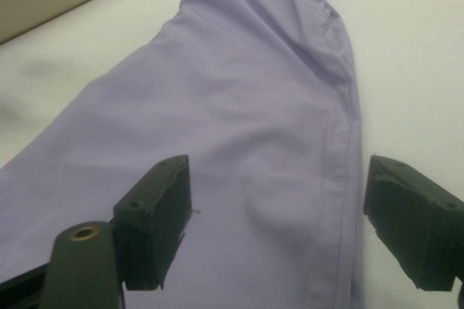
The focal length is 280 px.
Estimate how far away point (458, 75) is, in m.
0.212
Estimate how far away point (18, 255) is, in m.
0.161
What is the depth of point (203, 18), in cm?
27.4
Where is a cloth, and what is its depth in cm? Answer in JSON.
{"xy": [239, 116], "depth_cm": 20.7}
